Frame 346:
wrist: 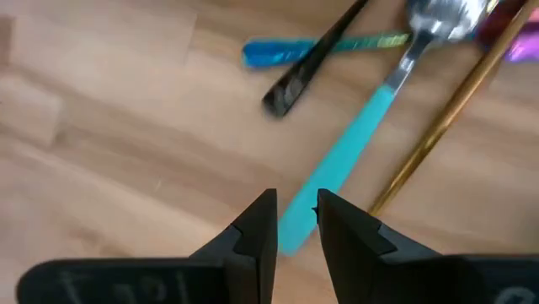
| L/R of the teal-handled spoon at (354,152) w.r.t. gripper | right |
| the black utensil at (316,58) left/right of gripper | right |
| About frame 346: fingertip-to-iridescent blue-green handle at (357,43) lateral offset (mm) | 35 right |
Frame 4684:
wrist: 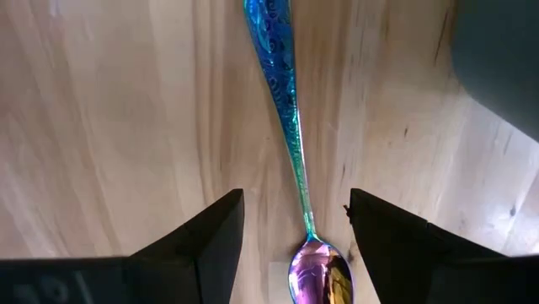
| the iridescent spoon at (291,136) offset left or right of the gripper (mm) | 3 left |
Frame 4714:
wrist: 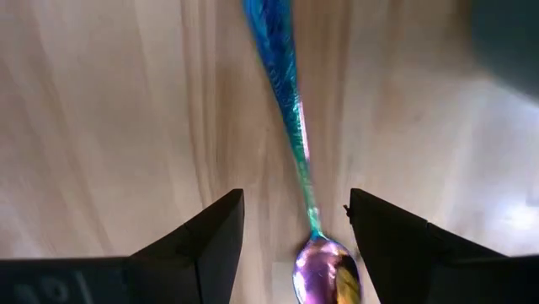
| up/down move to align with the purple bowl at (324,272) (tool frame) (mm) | 47 down |
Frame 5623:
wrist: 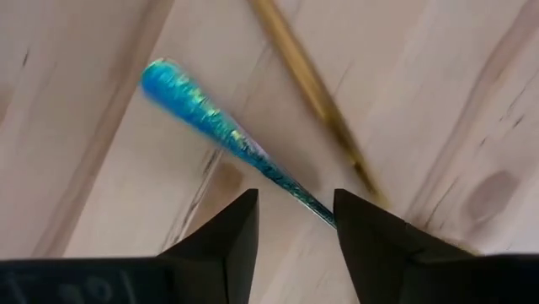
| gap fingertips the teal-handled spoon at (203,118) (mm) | 50 |
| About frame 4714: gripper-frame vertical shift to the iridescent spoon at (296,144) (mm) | 18 up |
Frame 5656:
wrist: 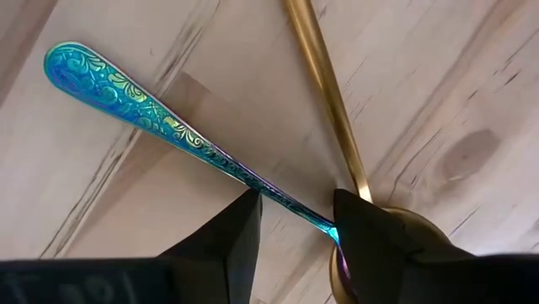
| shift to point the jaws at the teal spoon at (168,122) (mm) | 44 left, 34 up |
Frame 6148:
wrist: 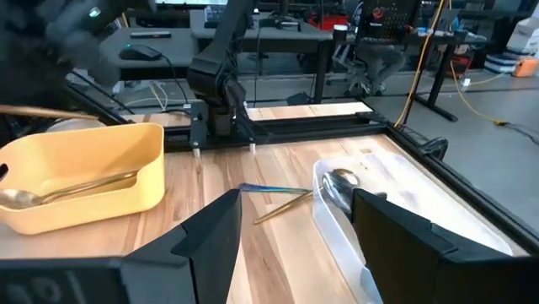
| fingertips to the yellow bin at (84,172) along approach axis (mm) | 290 |
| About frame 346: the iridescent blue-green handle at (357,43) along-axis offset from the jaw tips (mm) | 68 |
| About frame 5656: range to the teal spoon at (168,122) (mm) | 85 |
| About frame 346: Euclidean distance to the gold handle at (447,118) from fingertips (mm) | 95 |
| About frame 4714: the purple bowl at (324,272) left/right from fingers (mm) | 13 right |
